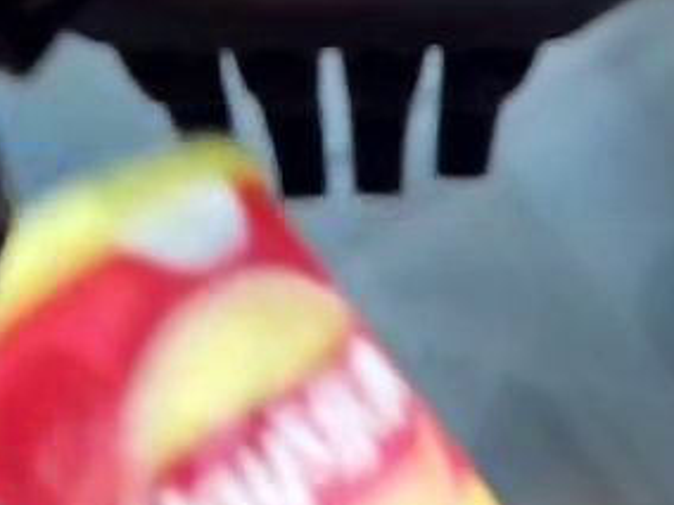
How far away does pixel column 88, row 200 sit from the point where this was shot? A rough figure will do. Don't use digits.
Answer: One hundred twenty-three millimetres
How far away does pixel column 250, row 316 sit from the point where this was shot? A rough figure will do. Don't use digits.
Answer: One hundred twenty-one millimetres
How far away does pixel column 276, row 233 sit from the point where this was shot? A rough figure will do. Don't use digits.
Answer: One hundred thirty millimetres
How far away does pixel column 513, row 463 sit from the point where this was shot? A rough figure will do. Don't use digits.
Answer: Two hundred forty-nine millimetres
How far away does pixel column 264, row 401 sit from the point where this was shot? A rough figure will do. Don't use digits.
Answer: One hundred eighteen millimetres
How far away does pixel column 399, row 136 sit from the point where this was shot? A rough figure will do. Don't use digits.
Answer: One hundred twenty-two millimetres
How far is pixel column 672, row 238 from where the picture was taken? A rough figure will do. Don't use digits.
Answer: Two hundred sixty-four millimetres
